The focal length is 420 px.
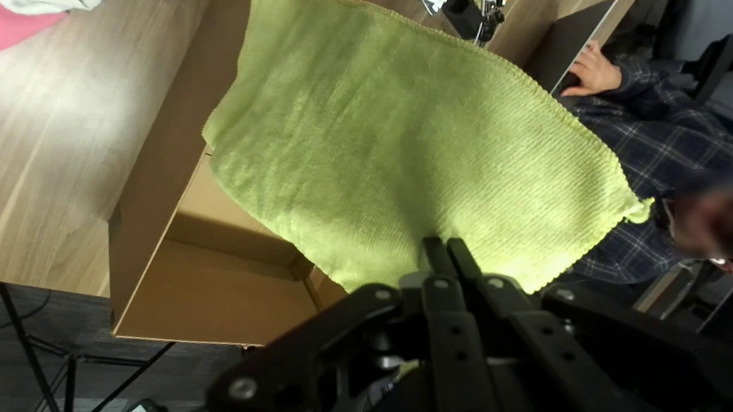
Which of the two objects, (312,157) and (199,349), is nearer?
(312,157)

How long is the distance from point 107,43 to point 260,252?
434 mm

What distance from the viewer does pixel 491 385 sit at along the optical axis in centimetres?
7.8

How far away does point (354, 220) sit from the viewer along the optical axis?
19.3 centimetres

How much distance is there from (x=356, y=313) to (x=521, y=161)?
9.6 cm

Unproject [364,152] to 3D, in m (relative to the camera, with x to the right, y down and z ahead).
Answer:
(-0.002, -0.025, 0.191)

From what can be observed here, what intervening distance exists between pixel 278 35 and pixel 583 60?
96.2 centimetres

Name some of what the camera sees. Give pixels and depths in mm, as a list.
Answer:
- plaid sleeve (639,80): 1021 mm

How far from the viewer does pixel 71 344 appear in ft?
4.98

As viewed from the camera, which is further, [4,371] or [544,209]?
[4,371]

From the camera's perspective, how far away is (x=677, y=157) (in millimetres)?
919

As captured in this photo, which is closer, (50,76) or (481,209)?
(481,209)

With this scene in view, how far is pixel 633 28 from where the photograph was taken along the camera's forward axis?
6.338 feet

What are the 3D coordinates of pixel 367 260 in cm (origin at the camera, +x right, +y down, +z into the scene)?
(0.0, 2.4, 19.4)

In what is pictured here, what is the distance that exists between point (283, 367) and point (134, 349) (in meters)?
1.88

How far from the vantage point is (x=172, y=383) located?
181.8 cm

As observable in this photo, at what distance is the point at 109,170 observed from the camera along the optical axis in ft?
2.11

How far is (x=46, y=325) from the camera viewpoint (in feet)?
4.73
